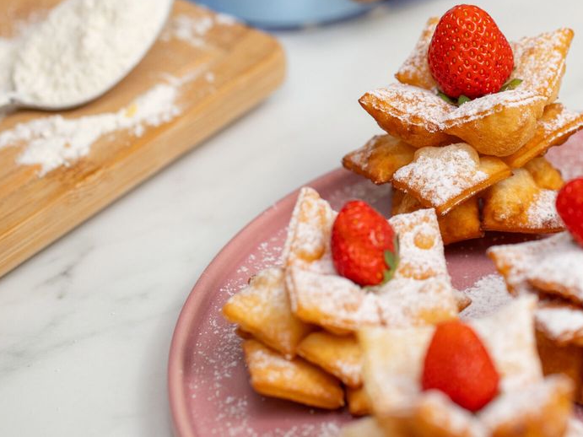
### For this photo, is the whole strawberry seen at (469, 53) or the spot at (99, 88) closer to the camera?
the whole strawberry seen at (469, 53)

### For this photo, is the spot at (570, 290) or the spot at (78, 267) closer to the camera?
the spot at (570, 290)

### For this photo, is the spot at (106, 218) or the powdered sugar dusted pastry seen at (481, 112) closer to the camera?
the powdered sugar dusted pastry seen at (481, 112)

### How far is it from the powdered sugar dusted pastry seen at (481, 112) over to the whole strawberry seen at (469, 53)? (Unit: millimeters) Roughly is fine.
approximately 23 mm

